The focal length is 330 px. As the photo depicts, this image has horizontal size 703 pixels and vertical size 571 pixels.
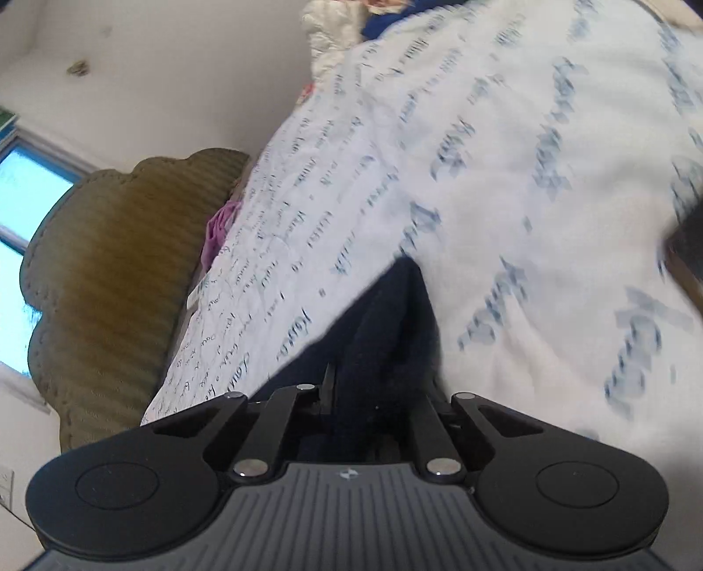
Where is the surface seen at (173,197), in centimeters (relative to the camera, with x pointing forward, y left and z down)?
(147.5, 90.1, -49.5)

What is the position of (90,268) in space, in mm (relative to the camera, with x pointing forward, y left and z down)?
(1045, 1060, -104)

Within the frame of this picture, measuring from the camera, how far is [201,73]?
1.531 metres

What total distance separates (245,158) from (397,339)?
2.194 meters

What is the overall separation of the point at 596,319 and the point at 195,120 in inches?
91.45

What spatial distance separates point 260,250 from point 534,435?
0.407 meters

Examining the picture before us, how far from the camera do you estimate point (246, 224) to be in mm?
576

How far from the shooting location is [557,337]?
0.090 metres

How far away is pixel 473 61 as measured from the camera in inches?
7.23

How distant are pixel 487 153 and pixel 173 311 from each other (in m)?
1.372

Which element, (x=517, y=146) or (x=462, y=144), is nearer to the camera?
(x=517, y=146)

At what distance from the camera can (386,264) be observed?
183 millimetres

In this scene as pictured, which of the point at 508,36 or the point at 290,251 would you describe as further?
the point at 290,251

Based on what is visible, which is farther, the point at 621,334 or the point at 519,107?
the point at 519,107

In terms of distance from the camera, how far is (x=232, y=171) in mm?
1827

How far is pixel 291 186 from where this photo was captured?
407 mm

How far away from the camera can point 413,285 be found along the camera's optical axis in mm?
144

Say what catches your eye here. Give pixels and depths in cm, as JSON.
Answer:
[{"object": "navy sleeve", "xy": [395, 325], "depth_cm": 12.6}]
